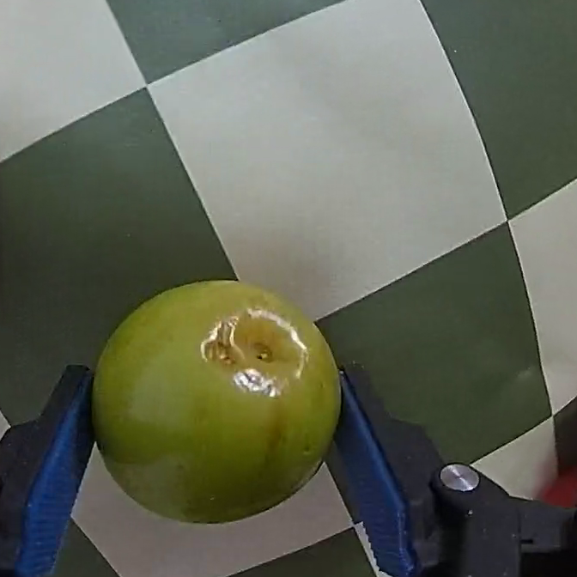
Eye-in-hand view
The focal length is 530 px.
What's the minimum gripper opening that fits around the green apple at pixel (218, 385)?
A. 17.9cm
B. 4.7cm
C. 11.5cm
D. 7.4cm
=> B
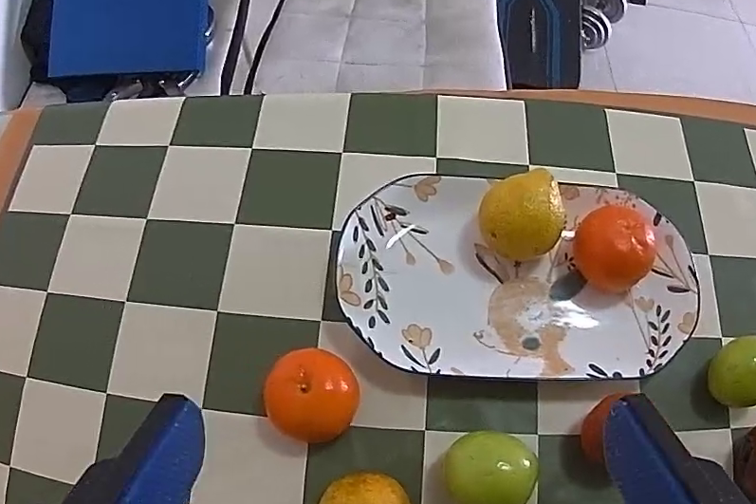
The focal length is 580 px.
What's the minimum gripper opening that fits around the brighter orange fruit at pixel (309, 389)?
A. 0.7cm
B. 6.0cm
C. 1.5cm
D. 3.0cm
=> B
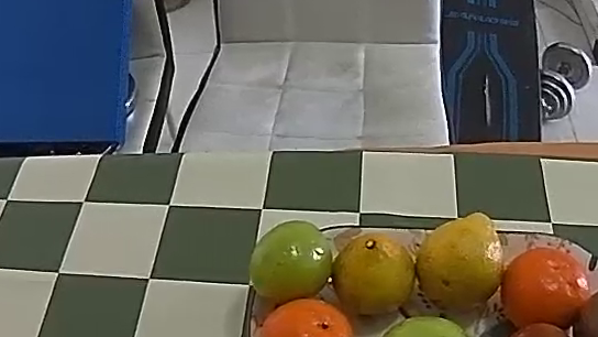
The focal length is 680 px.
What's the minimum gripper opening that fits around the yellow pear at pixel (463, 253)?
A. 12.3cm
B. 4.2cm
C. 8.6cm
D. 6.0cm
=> D
